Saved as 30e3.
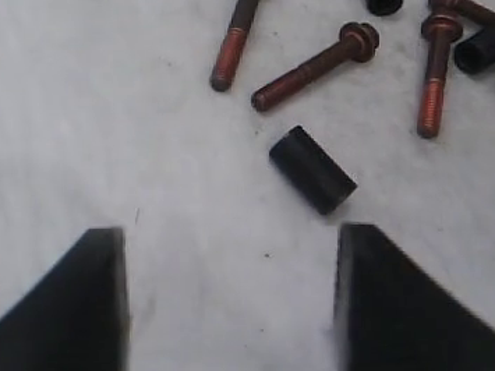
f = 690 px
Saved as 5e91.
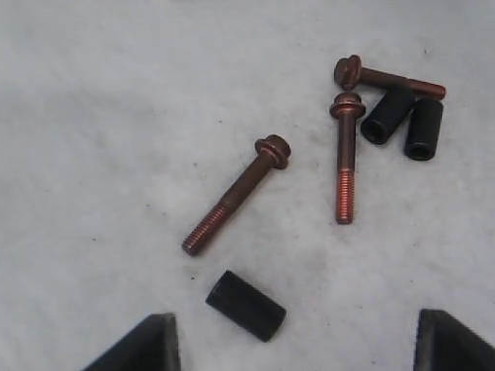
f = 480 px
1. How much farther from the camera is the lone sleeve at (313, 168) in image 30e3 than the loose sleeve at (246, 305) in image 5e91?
5.3 cm
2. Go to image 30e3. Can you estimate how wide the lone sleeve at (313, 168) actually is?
Approximately 1.7 cm
